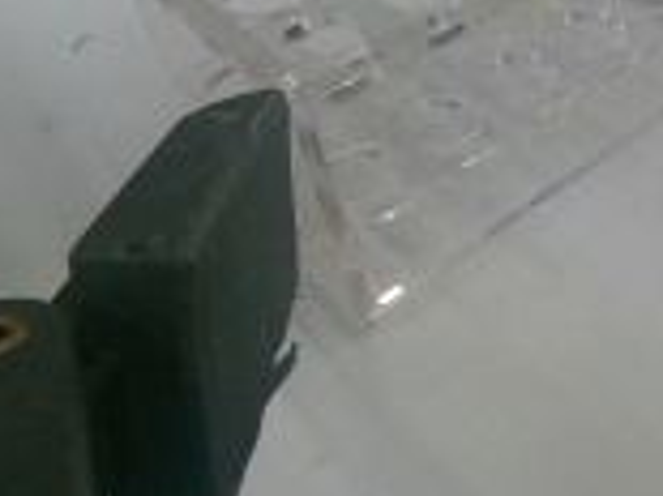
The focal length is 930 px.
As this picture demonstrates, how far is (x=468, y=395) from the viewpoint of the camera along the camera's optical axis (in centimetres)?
20.6

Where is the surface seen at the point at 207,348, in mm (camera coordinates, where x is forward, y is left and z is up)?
(78, 10, -8)

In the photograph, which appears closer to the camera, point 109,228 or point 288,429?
point 109,228

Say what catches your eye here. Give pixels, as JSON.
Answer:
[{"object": "clear rack", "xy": [494, 62]}]

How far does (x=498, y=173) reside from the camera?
0.232 meters

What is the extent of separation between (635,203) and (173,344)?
0.178 meters

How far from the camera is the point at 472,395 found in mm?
205

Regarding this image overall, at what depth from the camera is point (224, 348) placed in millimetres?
83

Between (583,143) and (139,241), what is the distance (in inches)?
7.13

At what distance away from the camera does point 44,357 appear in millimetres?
73

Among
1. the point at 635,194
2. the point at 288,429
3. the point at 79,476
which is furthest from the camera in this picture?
the point at 635,194

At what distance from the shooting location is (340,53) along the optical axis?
18.2 centimetres

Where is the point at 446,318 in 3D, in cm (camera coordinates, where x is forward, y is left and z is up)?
(22.0, -2.8, -1.6)

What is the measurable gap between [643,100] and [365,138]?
3.58 inches

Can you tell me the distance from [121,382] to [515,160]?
0.559 feet

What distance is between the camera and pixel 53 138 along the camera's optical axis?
11.57 inches

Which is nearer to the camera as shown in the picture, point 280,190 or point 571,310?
point 280,190

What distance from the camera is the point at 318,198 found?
0.189 metres
